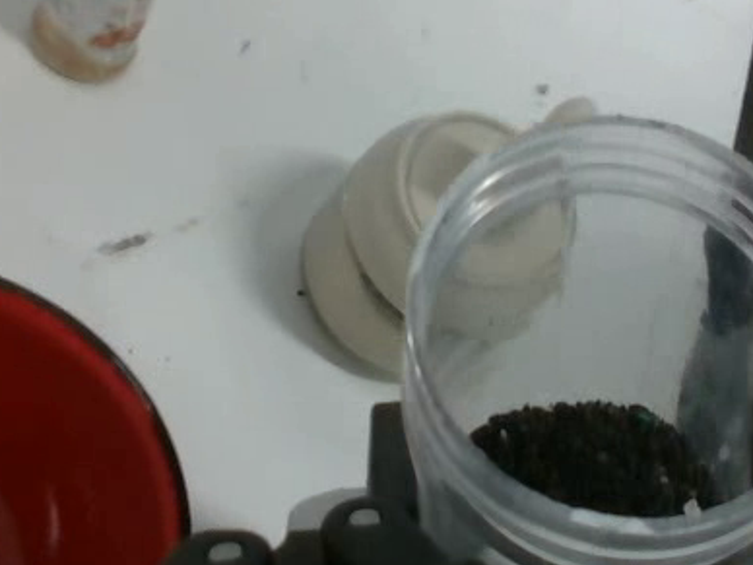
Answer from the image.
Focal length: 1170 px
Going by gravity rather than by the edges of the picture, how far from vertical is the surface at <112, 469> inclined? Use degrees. 25°
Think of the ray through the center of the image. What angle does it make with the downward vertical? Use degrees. 36°
